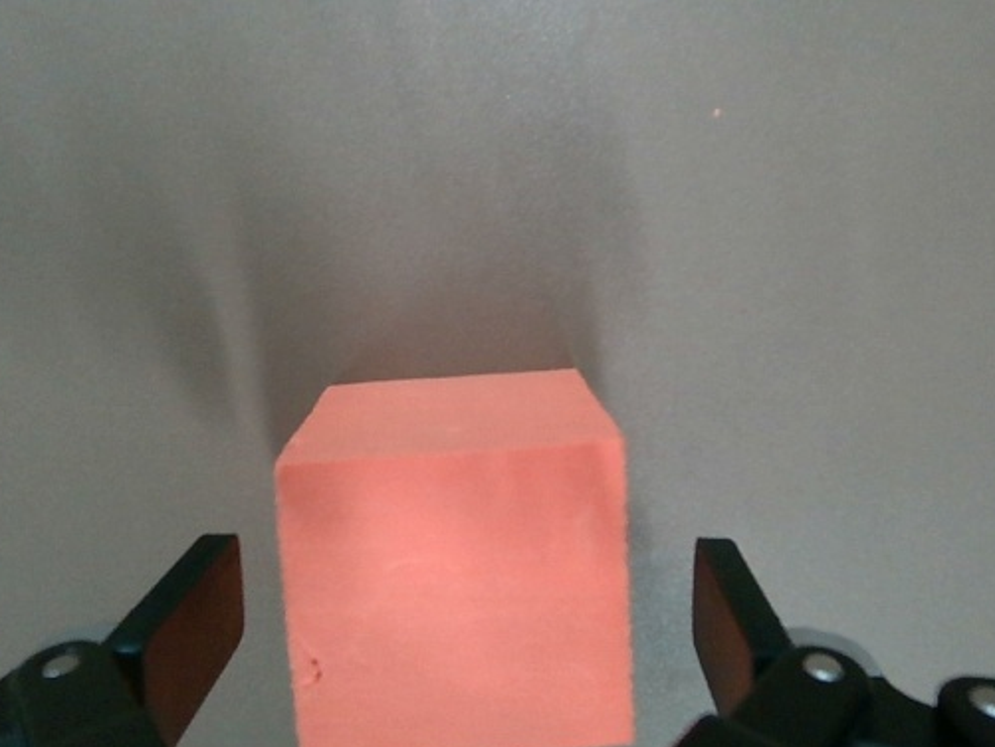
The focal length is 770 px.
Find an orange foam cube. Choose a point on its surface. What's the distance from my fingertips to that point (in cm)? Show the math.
Where the fingertips would meet: pixel (467, 582), depth ≈ 16.4 cm
Orange foam cube: pixel (454, 569), depth ≈ 13.6 cm
Forward = object depth - fingertip depth = 13.6 - 16.4 = -2.8 cm
Right of the fingertips ≈ 0.0 cm
Down from the fingertips ≈ -1.3 cm
Distance = √(forward² + right² + down²) = √((-2.8)² + 0.0² + (-1.3)²) = 3.1 cm
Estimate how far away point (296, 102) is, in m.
0.180
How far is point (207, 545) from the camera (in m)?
0.142
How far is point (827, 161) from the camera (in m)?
0.190
